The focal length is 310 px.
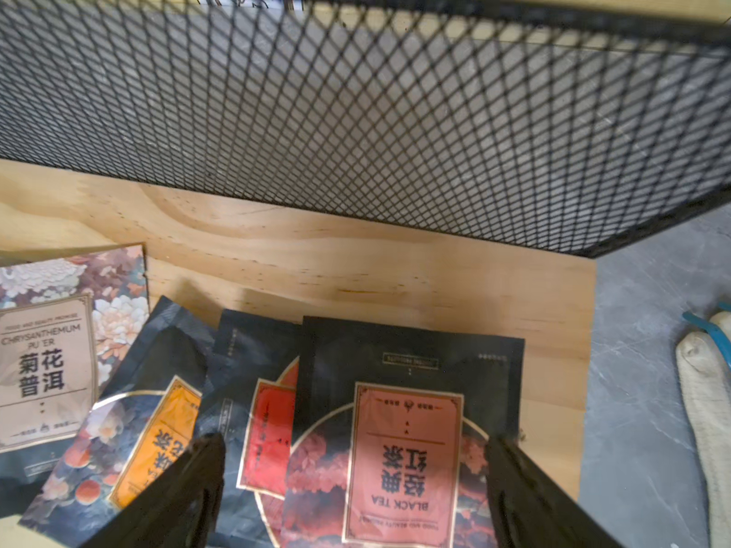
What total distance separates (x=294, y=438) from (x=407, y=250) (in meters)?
0.080

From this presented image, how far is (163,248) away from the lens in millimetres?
125

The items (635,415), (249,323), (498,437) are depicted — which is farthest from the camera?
(635,415)

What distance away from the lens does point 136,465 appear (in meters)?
0.111

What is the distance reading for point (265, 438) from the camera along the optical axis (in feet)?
0.364

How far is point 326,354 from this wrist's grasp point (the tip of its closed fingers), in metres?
0.032

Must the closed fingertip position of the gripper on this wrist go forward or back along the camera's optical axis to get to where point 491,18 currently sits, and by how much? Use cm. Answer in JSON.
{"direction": "back", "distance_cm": 4.3}

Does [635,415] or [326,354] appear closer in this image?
[326,354]

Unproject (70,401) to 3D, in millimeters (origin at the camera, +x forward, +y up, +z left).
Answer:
(113, -46, 115)

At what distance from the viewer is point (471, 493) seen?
4.30 inches

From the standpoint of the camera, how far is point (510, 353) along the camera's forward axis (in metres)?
0.114

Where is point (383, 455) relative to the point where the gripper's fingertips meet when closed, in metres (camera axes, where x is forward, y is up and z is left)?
(0.015, -0.009, -0.011)

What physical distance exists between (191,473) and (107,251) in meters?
0.096

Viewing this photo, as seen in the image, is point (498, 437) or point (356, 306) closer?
point (498, 437)

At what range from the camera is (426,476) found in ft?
0.357

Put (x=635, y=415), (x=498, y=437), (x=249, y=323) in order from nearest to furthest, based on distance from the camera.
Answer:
1. (x=498, y=437)
2. (x=249, y=323)
3. (x=635, y=415)

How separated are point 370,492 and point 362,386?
0.113ft

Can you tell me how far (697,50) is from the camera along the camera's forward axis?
53 mm

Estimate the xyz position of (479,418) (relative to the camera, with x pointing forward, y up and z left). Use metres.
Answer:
(0.111, -0.048, -0.040)

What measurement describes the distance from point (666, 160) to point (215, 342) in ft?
0.471

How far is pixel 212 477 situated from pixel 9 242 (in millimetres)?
132

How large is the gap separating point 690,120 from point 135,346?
0.172m

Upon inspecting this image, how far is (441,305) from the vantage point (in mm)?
125

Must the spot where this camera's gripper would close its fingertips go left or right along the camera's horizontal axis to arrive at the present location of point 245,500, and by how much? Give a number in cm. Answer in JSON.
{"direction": "left", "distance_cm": 3.9}

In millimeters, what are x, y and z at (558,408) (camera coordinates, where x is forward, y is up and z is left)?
(121, -48, -73)

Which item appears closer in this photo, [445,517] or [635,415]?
[445,517]

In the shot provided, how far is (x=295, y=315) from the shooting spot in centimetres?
12.3
